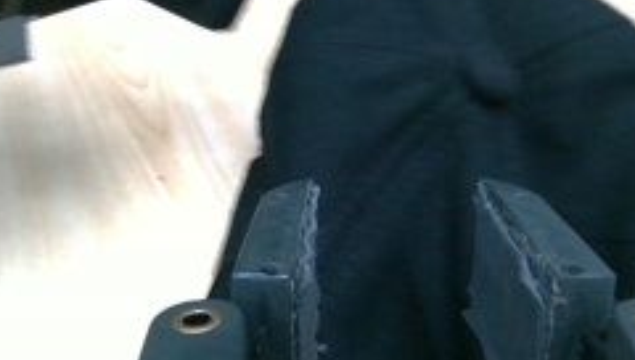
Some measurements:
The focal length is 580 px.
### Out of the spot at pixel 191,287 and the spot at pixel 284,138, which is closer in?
spot at pixel 284,138

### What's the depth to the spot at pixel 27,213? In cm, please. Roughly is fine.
25

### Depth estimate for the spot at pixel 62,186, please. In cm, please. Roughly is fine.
26

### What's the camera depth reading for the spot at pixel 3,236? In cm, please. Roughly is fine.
24

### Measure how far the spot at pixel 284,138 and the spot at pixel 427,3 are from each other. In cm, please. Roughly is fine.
6

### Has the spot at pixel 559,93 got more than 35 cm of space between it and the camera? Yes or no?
no

